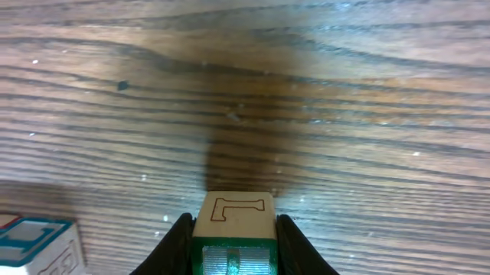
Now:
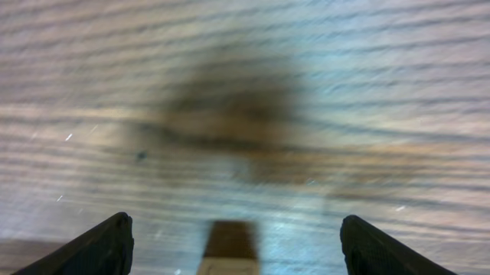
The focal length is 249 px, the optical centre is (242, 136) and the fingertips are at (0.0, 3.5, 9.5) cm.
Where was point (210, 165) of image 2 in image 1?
[202, 98]
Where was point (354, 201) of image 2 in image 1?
[365, 143]
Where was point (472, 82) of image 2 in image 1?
out of view
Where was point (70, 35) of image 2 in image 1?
out of view
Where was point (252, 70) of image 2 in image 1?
out of view
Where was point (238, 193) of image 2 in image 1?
[234, 132]
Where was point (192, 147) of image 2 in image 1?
[182, 76]
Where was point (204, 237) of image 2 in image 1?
[197, 180]
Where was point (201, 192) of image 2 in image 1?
[192, 129]
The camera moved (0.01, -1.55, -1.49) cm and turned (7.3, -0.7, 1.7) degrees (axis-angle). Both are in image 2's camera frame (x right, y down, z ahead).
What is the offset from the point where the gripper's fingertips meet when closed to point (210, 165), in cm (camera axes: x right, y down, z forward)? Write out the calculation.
In image 1: (202, 98)
Lens distortion: small
With the camera's turn undone = (202, 98) rotated by (-7.3, 0.7, -1.7) degrees = (205, 131)
Shift in y = 131 - 165 = -34 px
Pixels from centre = 131 - 136 = -5 px
Depth = (focal length * move down - pixels from centre * move ahead) / shift = (249 * (-1.55) - (-5) * (-1.49)) / (-34) = (-385.95 - 7.45) / (-34) = -393.4 / (-34) = 11.6 cm
Right of the camera = (x - centre x) * depth / focal length = (210 - 242) * 11.6 / 249 = -1.5 cm
Down from the camera = (y - centre y) * depth / focal length = (165 - 136) * 11.6 / 249 = 1.4 cm
From the fingertips = (right, down, depth) - fingertips = (-1.5, 1.4, 11.6) - (0.0, 3.5, 9.5) = (-1.5, -2.1, 2.1) cm
If I closed now, would that point be between the fingertips? no
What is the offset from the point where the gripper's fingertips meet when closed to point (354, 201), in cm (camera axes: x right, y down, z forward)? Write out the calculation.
In image 1: (365, 143)
Lens distortion: small
With the camera's turn undone = (365, 143) rotated by (-7.3, 0.7, -1.7) degrees = (371, 171)
Shift in y = 171 - 201 = -30 px
Pixels from centre = 171 - 136 = 35 px
Depth = (focal length * move down - pixels from centre * move ahead) / shift = (249 * (-1.55) - 35 * (-1.49)) / (-30) = (-385.95 - (-52.15)) / (-30) = -333.8 / (-30) = 11.1 cm
Right of the camera = (x - centre x) * depth / focal length = (354 - 242) * 11.1 / 249 = 5.0 cm
Down from the camera = (y - centre y) * depth / focal length = (201 - 136) * 11.1 / 249 = 2.9 cm
From the fingertips = (right, down, depth) - fingertips = (5.0, 2.9, 11.1) - (0.0, 3.5, 9.5) = (5.0, -0.6, 1.6) cm
If I closed now, would that point be between the fingertips? no
